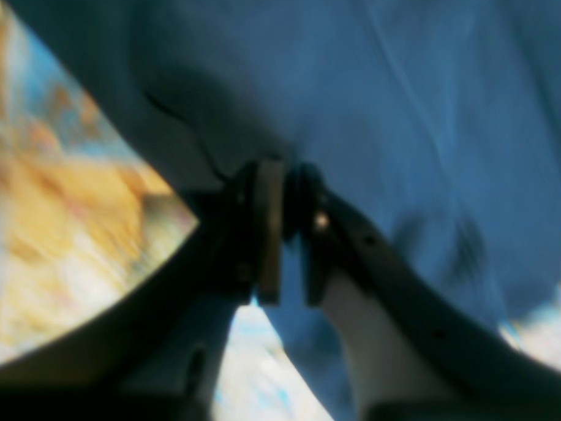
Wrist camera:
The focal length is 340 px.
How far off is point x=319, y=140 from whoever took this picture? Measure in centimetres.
15.2 centimetres.
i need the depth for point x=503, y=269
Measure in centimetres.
20.1 centimetres.
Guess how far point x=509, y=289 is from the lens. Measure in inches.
8.2 inches.
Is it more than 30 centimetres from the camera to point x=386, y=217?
No.
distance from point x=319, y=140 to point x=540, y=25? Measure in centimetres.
13.2 centimetres.
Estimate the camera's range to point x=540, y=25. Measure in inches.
6.6 inches.
